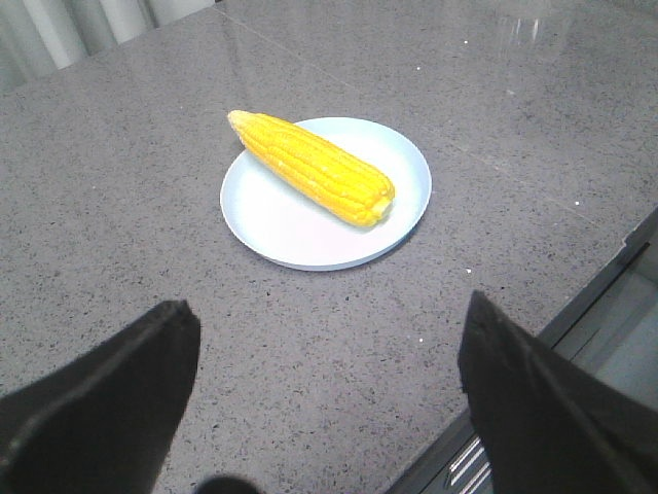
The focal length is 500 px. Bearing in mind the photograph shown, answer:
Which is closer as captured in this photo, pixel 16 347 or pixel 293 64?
pixel 16 347

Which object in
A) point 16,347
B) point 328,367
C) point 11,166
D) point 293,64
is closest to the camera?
point 328,367

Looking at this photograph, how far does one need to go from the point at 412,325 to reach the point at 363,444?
8.9cm

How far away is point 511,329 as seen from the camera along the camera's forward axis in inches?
3.69

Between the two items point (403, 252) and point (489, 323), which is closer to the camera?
point (489, 323)

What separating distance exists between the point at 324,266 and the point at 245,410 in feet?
0.381

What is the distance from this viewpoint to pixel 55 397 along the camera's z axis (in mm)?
72

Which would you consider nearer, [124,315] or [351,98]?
[124,315]

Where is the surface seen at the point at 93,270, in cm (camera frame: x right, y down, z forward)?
(-19.6, 3.8, 41.9)

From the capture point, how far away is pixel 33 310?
397 mm

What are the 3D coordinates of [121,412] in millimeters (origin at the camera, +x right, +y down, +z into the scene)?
(-34, 31, 83)

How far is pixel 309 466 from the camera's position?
0.302 metres

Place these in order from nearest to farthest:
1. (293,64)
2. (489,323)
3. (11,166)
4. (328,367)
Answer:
(489,323)
(328,367)
(11,166)
(293,64)

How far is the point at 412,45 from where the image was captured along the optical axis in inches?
24.21

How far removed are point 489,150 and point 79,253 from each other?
378 millimetres

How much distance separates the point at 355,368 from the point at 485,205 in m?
0.185

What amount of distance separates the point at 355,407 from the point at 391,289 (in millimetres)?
93

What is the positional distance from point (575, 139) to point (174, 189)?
1.245 ft

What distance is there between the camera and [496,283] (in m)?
0.376

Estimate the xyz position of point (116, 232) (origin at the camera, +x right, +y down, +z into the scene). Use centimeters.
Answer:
(-18.8, 0.7, 44.7)

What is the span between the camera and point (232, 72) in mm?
612

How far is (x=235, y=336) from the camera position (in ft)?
1.202

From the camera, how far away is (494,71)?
56.0cm
